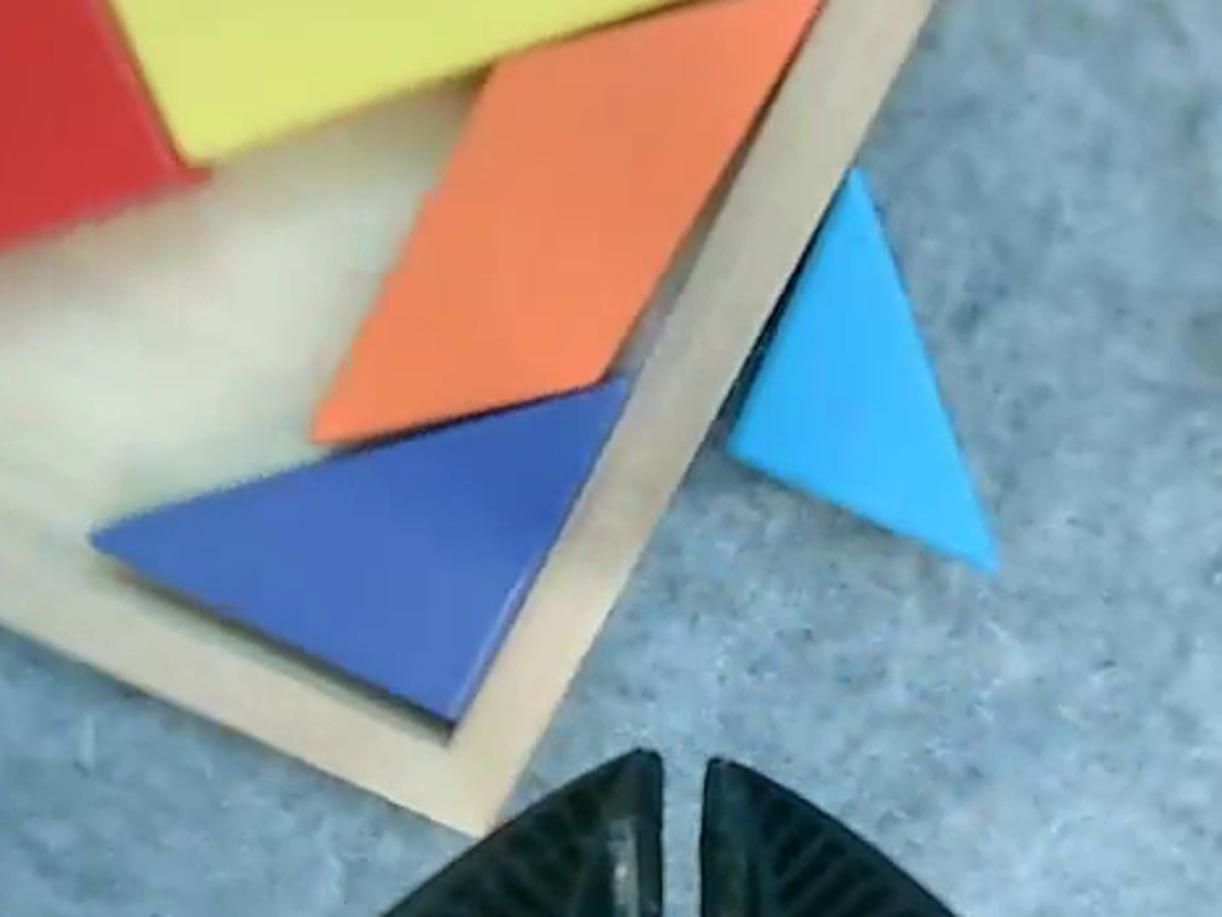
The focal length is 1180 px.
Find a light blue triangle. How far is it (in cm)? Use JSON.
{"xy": [852, 403], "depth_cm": 13.5}
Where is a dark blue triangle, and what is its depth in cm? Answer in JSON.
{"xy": [398, 547], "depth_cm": 14.0}
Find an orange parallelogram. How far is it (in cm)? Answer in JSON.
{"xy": [571, 211], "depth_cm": 12.7}
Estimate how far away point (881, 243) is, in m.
0.13
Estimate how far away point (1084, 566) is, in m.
0.15
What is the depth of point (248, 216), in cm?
13.4
